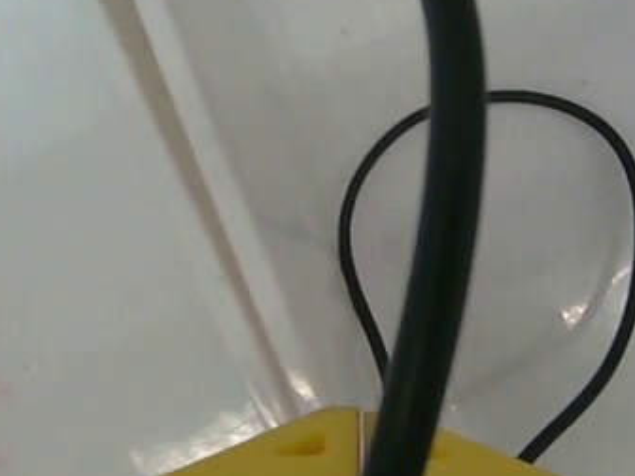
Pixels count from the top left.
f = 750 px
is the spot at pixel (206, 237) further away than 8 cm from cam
Yes
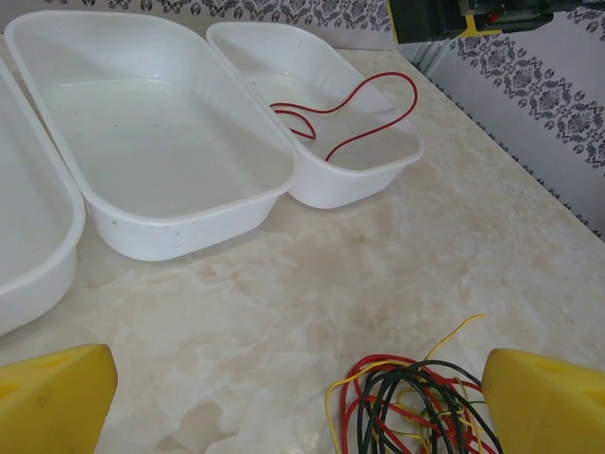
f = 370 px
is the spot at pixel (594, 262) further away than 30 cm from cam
Yes
